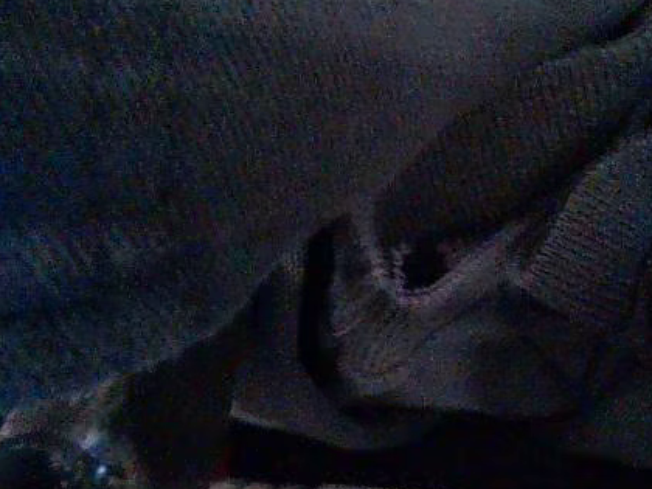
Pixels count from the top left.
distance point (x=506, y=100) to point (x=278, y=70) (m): 0.04
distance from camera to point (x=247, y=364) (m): 0.10
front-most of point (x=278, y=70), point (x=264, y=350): point (x=278, y=70)
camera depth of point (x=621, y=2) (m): 0.08
